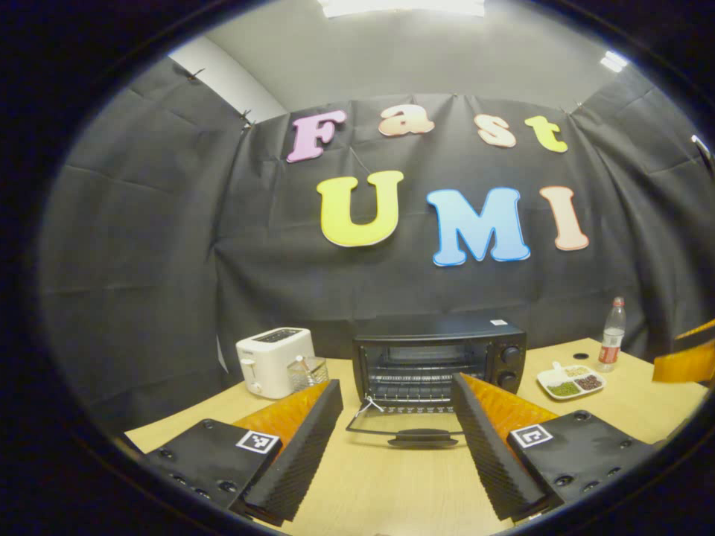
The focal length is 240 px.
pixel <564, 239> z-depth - 67.5 cm.
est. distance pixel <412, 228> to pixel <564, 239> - 64.1 cm.
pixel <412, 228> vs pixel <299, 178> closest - Pixel <412, 228>.
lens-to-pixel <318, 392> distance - 12.6 cm.
